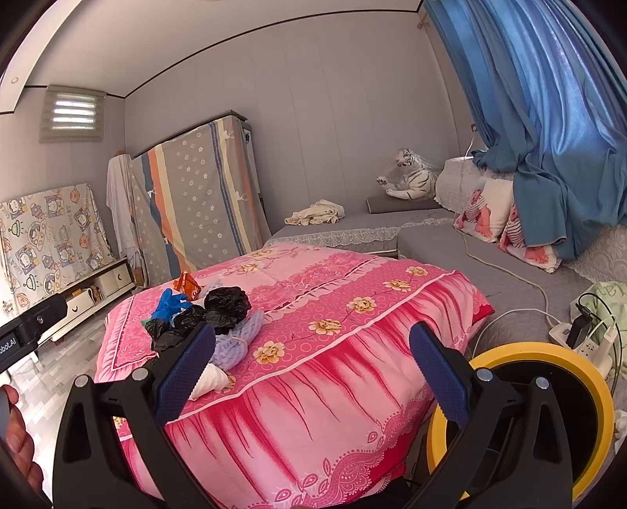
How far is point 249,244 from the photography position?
219.6 centimetres

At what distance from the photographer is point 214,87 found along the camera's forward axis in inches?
87.83

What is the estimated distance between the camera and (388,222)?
1.722 metres

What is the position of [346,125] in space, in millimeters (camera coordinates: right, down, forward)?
(347, -1350, 2246)

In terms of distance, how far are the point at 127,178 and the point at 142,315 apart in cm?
283.1

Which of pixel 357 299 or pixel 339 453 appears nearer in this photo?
pixel 339 453

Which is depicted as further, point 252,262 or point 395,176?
point 395,176

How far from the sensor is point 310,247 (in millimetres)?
810

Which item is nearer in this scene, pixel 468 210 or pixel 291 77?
pixel 468 210

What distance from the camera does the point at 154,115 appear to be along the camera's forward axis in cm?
238.6

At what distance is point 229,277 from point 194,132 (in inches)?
79.69

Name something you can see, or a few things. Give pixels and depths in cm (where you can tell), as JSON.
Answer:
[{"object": "yellow-rimmed bin", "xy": [577, 411]}, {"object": "cover", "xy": [333, 313], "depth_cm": 38.0}]

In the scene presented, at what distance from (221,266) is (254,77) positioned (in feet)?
8.251

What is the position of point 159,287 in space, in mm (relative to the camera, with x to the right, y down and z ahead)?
(-530, 114, 704)

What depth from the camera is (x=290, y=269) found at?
657 millimetres

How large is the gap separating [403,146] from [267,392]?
101.46 inches

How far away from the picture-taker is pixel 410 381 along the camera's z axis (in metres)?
0.265

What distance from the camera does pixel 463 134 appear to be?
6.460 ft
